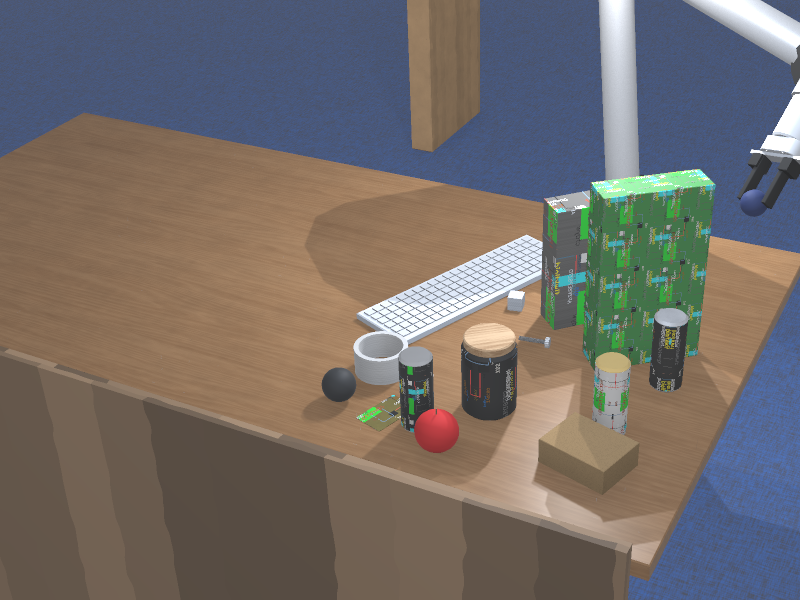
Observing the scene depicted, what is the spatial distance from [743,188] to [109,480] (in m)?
1.101

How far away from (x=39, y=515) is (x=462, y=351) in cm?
76.9

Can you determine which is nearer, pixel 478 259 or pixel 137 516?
pixel 137 516

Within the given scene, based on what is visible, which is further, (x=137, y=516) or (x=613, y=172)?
(x=613, y=172)

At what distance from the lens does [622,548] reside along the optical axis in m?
1.466

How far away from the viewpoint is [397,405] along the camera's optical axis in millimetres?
1987

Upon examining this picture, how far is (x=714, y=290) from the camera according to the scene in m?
2.259

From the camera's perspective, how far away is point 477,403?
1.926 meters

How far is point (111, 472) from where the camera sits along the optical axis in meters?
1.888

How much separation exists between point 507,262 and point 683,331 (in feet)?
1.613

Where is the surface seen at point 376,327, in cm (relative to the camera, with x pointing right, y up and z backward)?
(-4.2, -4.9, -217.6)

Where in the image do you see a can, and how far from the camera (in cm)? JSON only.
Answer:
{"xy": [415, 384], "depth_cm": 187.0}

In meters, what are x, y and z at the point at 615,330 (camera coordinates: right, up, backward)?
(0.356, -0.050, -2.017)

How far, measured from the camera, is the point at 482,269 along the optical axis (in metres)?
2.326

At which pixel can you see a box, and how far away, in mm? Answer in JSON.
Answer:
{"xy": [588, 452], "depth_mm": 1797}

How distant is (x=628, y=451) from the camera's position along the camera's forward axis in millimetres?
1796

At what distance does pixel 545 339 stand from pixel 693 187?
377 millimetres

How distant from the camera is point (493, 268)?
2.325 metres

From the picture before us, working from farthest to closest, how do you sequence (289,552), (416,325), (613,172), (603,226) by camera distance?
(613,172), (416,325), (603,226), (289,552)
